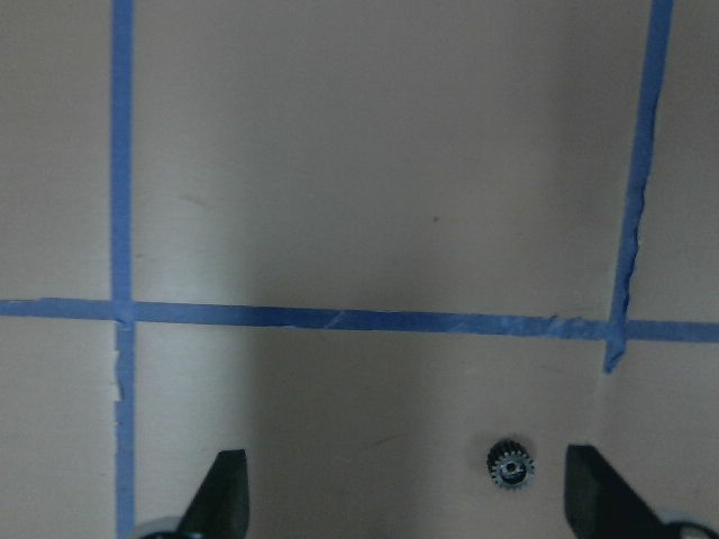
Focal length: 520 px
What's the camera's distance to the spot at (381, 314) (m)? Format: JSON
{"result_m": 0.256}
I want the depth gap: how far behind the spot at (238, 496) is the spot at (592, 135) (m)? Format: JSON
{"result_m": 0.108}
What's the z-distance of the spot at (369, 153) from the camera (m)? Format: JSON
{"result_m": 0.245}
What's the depth of the spot at (185, 303) in this frame (m)? Format: JSON
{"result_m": 0.255}
Q: distance between the spot at (185, 303) and the spot at (592, 135) (m)? Format: JSON
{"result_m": 0.210}
From this vantage point, how far off is the spot at (528, 99) (m)? Format: JSON
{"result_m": 0.242}
Would the spot at (600, 347) be more than 0.5 m from the camera in this shot? Format: JSON
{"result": false}
